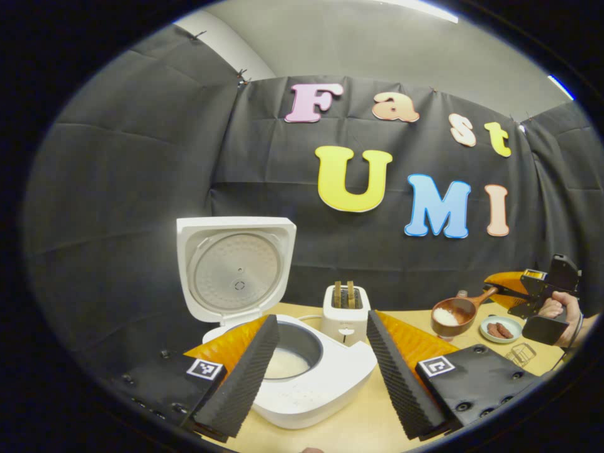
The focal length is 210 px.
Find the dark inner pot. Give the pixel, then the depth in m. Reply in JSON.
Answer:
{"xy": [293, 358], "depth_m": 0.401}

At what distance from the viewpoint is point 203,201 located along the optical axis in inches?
34.85

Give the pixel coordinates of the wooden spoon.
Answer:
(457, 313)

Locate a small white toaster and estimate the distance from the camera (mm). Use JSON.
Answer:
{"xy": [346, 311], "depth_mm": 492}

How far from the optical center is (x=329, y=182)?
0.872 m

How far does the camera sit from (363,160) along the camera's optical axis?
0.852 meters

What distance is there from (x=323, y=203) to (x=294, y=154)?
30.5cm

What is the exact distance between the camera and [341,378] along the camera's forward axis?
22.2 centimetres

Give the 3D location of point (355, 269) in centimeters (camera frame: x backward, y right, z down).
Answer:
(-87.2, 24.0, 22.4)

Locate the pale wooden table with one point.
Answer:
(355, 428)

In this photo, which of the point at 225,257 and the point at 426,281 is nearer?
the point at 225,257

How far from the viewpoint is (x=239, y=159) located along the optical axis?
934 mm

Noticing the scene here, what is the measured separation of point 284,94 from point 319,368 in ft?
4.294

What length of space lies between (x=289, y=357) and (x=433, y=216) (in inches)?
34.18

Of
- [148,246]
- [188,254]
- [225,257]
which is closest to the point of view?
[188,254]

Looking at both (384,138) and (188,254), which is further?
(384,138)

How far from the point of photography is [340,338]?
1.512ft

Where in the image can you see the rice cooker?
(318, 384)

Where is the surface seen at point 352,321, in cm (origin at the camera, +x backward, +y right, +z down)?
(-45.5, 12.5, 27.9)

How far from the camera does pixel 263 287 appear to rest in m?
0.455

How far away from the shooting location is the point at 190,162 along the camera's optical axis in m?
0.776

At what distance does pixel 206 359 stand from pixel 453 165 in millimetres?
1131
